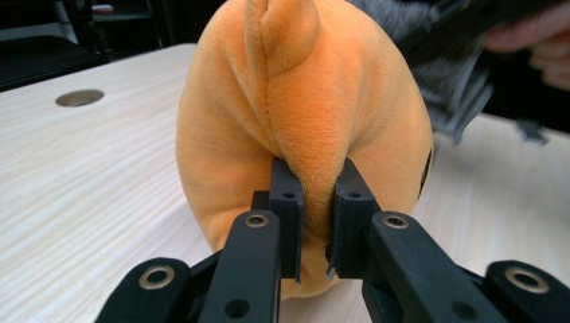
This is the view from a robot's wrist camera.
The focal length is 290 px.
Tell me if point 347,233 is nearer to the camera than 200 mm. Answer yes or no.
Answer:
yes
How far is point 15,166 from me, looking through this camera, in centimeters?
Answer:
23.6 cm
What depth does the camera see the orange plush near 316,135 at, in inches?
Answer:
3.2 in
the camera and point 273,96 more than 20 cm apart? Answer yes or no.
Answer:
no
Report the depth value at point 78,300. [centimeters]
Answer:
15.1 cm
